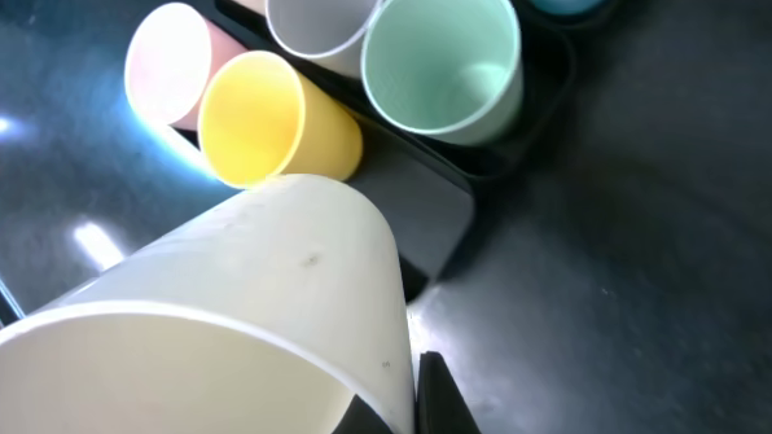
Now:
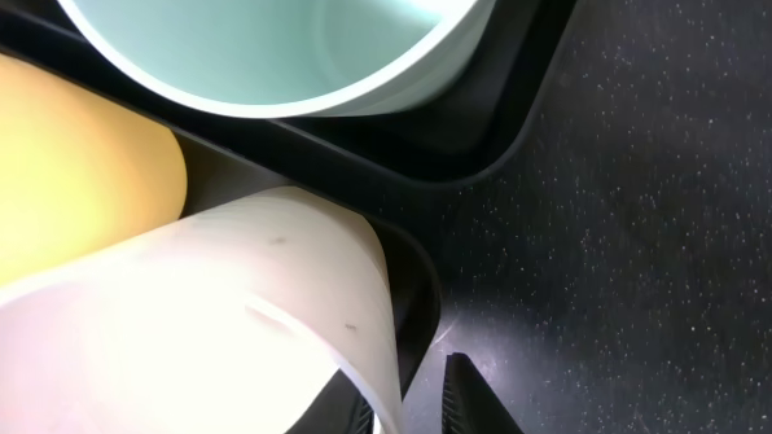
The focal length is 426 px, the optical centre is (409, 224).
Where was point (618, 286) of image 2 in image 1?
[567, 261]
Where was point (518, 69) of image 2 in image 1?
[536, 136]
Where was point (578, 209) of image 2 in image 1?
[553, 214]
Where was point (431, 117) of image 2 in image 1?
[487, 152]
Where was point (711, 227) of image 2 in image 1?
[623, 238]
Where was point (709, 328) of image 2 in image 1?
[614, 295]
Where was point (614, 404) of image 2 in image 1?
[553, 329]
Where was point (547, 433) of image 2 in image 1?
[512, 338]
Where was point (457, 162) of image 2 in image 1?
[495, 177]
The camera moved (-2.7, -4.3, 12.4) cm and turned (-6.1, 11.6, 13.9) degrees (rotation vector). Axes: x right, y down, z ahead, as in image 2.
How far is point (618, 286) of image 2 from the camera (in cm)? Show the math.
In image 1: (567, 261)
Lens distortion: small
With the camera's turn undone = (567, 261) rotated by (6.1, -11.6, -13.9) degrees = (474, 188)
Disparity in x = 474 - 618 = -144 px
Pixels from centre = 474 - 409 = 65 px
Depth = (focal length * move right - pixels from centre * move ahead) / disparity = (426 * (-2.7) - 65 * 12.4) / (-144) = (-1150.2 - 806) / (-144) = -1956.2 / (-144) = 13.6 cm
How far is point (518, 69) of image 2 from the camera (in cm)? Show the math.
In image 1: (536, 136)
Lens distortion: small
With the camera's turn undone = (536, 136) rotated by (6.1, -11.6, -13.9) degrees = (420, 74)
Disparity in x = 420 - 518 = -98 px
Pixels from centre = 420 - 409 = 11 px
Depth = (focal length * move right - pixels from centre * move ahead) / disparity = (426 * (-2.7) - 11 * 12.4) / (-98) = (-1150.2 - 136.4) / (-98) = -1286.6 / (-98) = 13.1 cm
